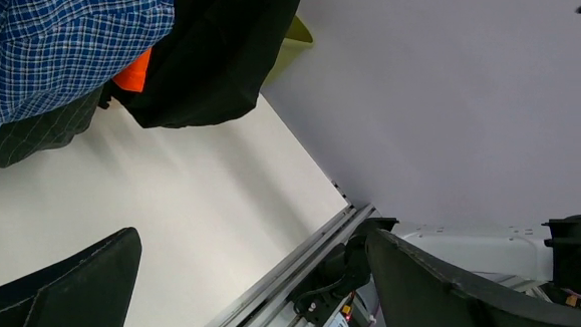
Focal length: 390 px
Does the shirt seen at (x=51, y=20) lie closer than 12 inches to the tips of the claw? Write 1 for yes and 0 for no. 1
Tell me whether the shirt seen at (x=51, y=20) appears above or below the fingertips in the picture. above
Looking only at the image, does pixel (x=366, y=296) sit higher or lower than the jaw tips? lower
